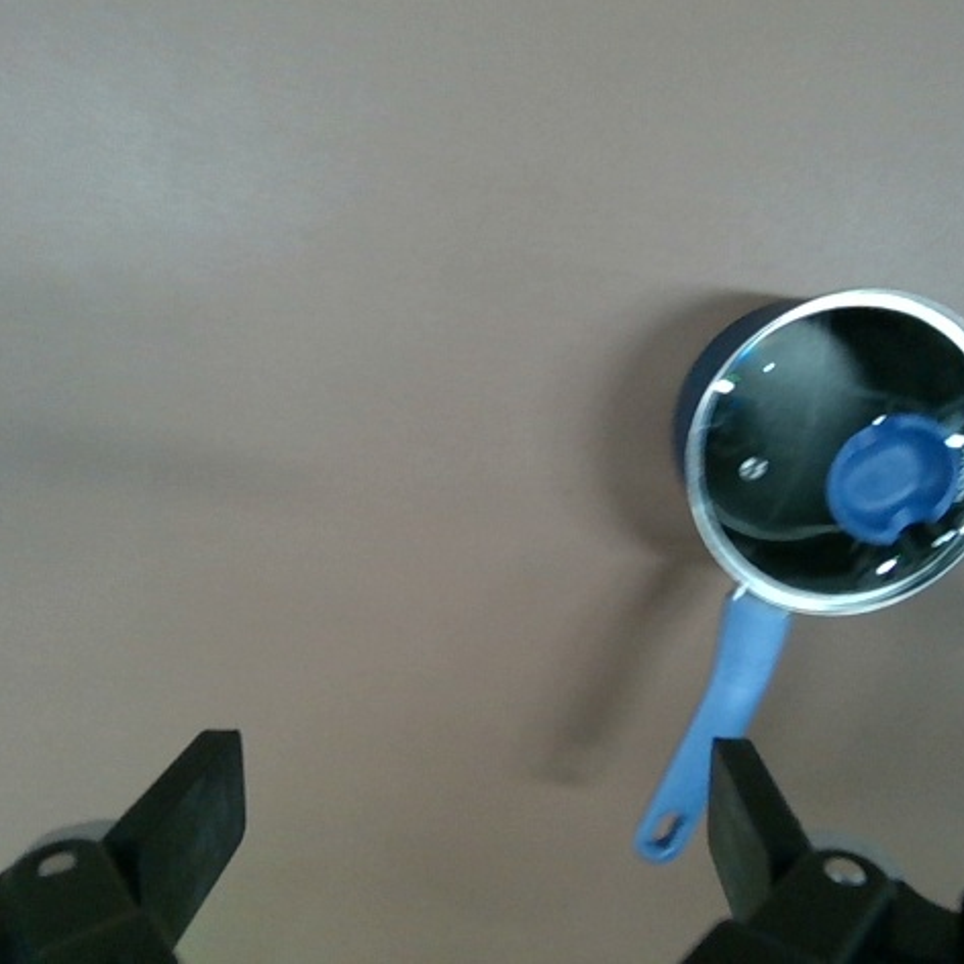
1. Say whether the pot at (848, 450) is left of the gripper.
Nope
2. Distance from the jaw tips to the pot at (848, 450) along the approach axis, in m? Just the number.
0.209
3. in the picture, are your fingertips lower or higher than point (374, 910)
Higher
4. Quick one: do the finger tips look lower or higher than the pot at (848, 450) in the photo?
Lower
